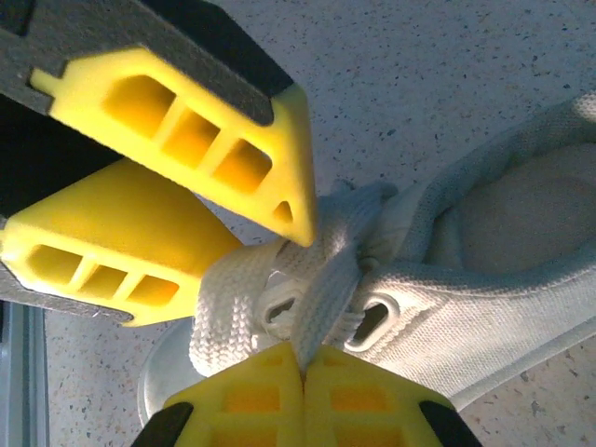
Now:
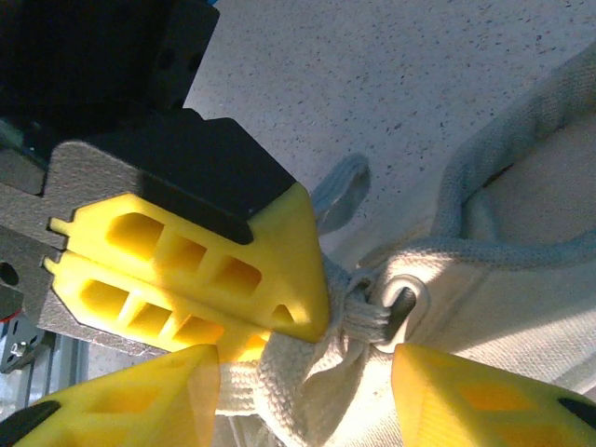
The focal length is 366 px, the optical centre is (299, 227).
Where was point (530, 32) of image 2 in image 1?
[526, 50]
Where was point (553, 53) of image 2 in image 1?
[548, 78]
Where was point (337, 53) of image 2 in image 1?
[325, 38]
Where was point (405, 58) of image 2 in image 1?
[399, 57]
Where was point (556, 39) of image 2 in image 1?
[551, 63]
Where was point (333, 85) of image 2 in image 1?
[322, 75]
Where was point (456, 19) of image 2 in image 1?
[454, 22]
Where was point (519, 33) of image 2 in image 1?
[516, 50]
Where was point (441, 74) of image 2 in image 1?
[437, 81]
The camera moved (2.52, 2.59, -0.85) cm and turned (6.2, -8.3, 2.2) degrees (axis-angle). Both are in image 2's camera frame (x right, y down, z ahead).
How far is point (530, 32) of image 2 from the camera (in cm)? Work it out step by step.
In image 1: (526, 50)
Lens distortion: small
Corrected for the turn = (526, 50) rotated by (-6.2, 8.3, -2.2) degrees = (586, 71)
Shift in x = 586 - 530 = 56 px
Pixels from centre = 586 - 299 = 287 px
Depth = (focal length * move right - pixels from centre * move ahead) / shift = (366 * 2.52 - 287 * (-0.85)) / 56 = (922.32 - (-243.95)) / 56 = 1166.27 / 56 = 20.8 cm
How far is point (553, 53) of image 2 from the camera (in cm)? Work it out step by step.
In image 1: (548, 78)
Lens distortion: small
Corrected for the turn = (548, 78) rotated by (-6.2, 8.3, -2.2) degrees = (616, 97)
Shift in x = 616 - 553 = 63 px
Pixels from centre = 616 - 299 = 317 px
Depth = (focal length * move right - pixels from centre * move ahead) / shift = (366 * 2.52 - 317 * (-0.85)) / 63 = (922.32 - (-269.45)) / 63 = 1191.77 / 63 = 18.9 cm
